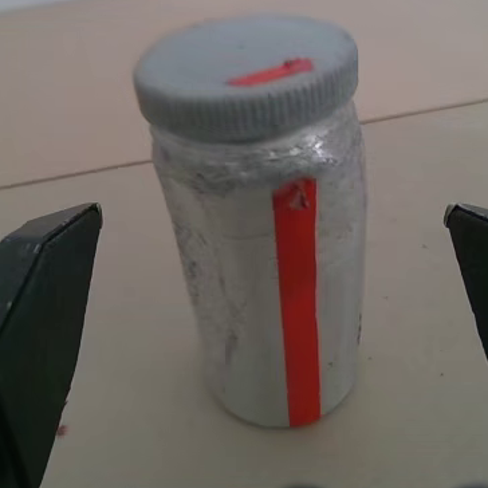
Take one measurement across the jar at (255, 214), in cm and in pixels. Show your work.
True size: about 12.0 cm
Endpoints: (241, 16), (271, 426)
Size in the image = sqrt((271 - 241)^2 + (426 - 16)^2) = 411 px
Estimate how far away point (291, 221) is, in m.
0.120
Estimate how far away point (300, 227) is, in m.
0.122
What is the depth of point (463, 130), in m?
0.290
